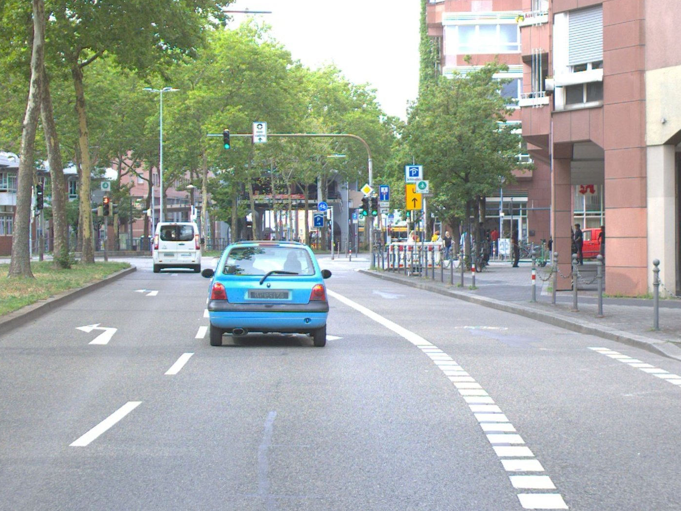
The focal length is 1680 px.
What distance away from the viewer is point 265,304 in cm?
2121

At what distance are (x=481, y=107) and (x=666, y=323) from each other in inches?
1729

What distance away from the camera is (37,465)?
1084cm

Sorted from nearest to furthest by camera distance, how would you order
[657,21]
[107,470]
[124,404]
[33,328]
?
1. [107,470]
2. [124,404]
3. [33,328]
4. [657,21]

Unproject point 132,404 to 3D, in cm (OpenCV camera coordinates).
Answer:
(-183, 130, 1475)

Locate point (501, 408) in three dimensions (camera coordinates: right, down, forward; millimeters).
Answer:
(1394, 1321, 14582)

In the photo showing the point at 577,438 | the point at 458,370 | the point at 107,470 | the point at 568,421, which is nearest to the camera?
the point at 107,470

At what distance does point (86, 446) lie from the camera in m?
11.9

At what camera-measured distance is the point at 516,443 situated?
12210 millimetres

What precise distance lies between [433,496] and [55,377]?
836 cm

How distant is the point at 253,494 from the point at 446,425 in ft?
12.3

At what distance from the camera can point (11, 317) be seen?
2565 centimetres

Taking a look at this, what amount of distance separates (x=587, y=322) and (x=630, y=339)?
10.9ft

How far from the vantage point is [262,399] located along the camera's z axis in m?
15.1

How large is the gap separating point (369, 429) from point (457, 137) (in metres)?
47.7

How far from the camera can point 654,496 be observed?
32.7 feet

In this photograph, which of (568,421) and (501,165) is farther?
(501,165)

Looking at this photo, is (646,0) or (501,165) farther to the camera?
(501,165)

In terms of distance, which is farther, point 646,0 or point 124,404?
point 646,0

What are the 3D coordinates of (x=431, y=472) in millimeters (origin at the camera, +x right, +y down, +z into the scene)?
(593, 1402, 10907)

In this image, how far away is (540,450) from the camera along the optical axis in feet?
39.0

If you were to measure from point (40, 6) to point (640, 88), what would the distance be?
2064 cm

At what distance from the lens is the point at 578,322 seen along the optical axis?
93.1 ft
